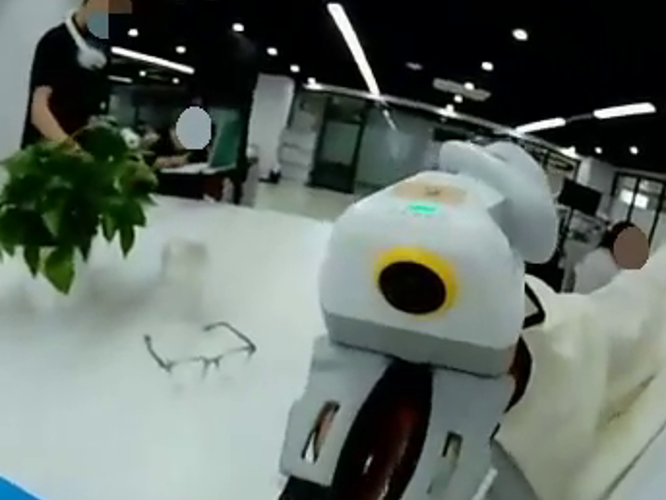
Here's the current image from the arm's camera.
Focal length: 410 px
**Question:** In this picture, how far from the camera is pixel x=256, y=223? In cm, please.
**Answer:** Around 148.3 centimeters.

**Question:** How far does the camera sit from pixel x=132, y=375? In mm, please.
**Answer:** Pixel x=132, y=375 sits about 507 millimeters away.

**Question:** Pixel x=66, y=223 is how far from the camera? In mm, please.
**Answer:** About 536 millimeters from the camera.

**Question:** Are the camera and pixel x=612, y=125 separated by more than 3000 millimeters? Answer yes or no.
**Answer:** Yes.

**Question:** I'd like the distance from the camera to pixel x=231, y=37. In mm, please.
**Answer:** Roughly 1828 millimeters.

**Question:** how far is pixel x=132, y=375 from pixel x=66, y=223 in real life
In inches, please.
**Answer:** Approximately 10.1 inches.

